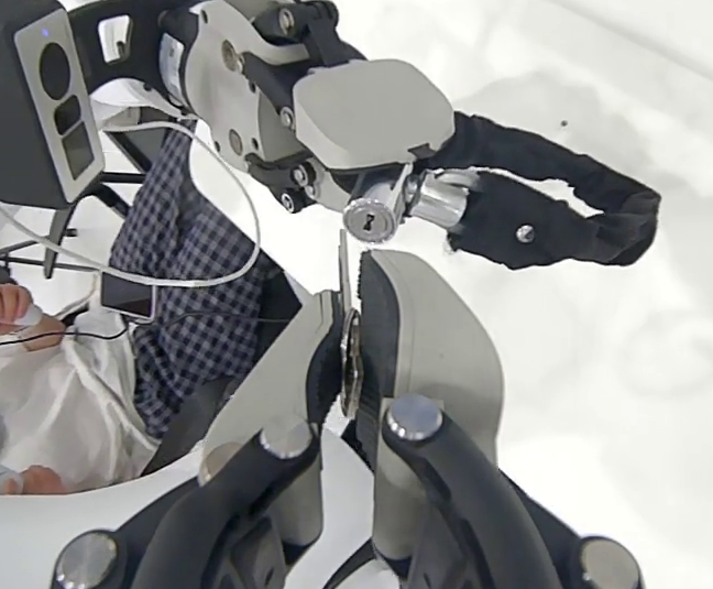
Range to the surface at <581, 55>? I need it in cm. Number only.

40.8

The surface at <580, 40>: more than 20 centimeters from the lens or not? True or false?

True

Which is closer: the surface at <402, 426>, the surface at <56, 397>?

surface at <402, 426>

What's nearer the camera in this picture, the surface at <280, 161> or the surface at <448, 573>?

surface at <448, 573>

How far from the camera would you say the surface at <70, 349> is? I need it in cm. Number only.

89.3

How far apart are the surface at <280, 161> and the surface at <56, 397> in real space, point to point? I need it in cm. Number only.

79.5

